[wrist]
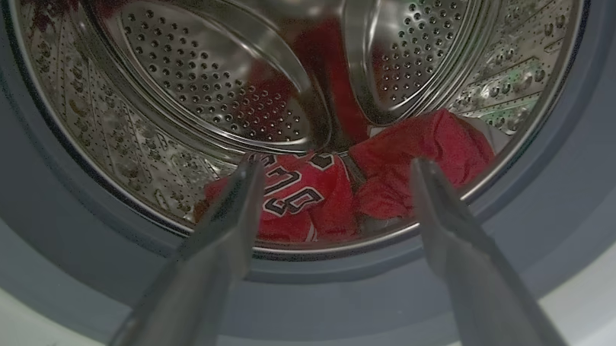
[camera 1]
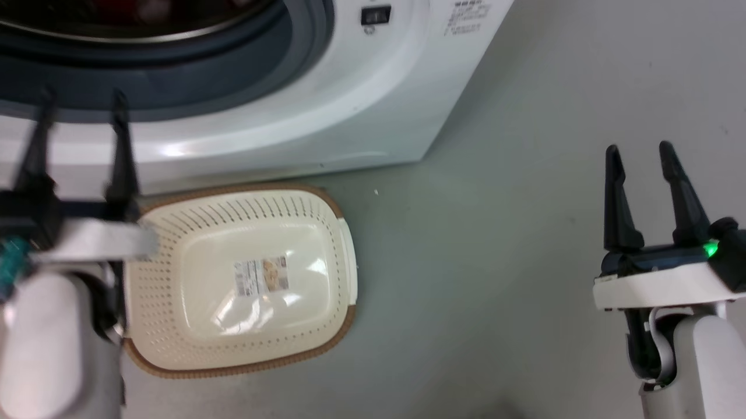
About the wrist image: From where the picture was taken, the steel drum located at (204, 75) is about 0.526 meters away.
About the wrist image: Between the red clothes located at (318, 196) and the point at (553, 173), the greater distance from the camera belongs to the red clothes located at (318, 196).
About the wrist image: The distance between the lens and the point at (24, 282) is 0.175 meters.
